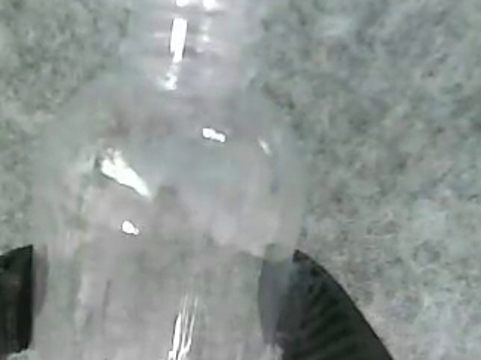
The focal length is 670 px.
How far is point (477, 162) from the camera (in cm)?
12.2
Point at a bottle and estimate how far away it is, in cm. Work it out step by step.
Position in the image: (168, 175)
Edge pixels: (34, 238), (292, 251)
Span in pixels = √((292 - 34)² + (251 - 238)²) = 258 px
Physical span ≈ 4.8 cm
Depth = focal length · physical span / span in pixels = 670 · 4.8 / 258 = 12.5 cm
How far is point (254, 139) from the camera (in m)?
0.114
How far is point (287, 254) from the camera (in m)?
0.124
